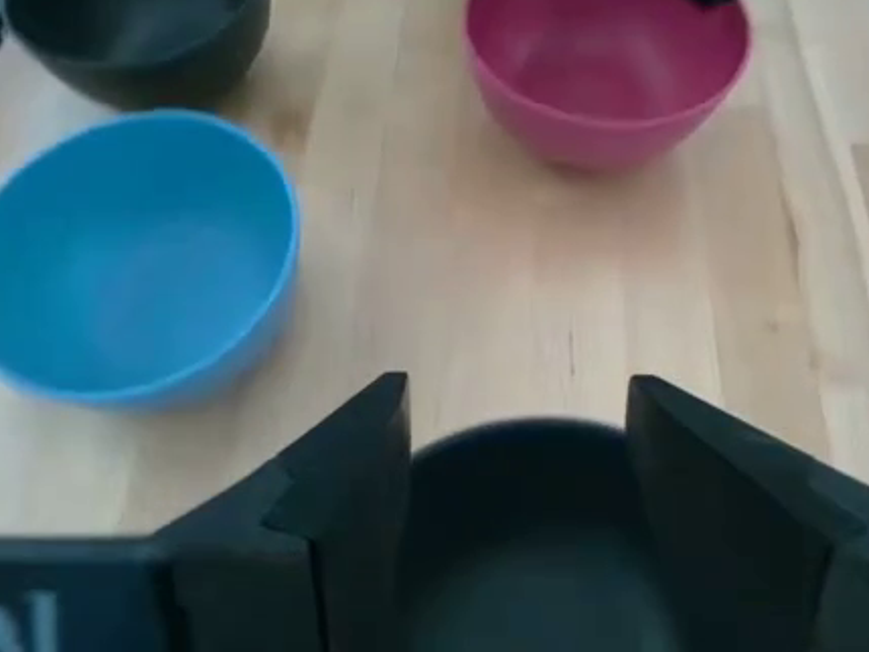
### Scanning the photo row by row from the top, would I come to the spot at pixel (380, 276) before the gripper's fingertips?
Yes.

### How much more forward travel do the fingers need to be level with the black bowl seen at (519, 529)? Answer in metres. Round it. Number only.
0.12

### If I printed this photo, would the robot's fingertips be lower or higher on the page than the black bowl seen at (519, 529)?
Higher.

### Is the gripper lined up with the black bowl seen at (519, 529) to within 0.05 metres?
No.

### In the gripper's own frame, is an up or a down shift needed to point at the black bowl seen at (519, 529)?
down

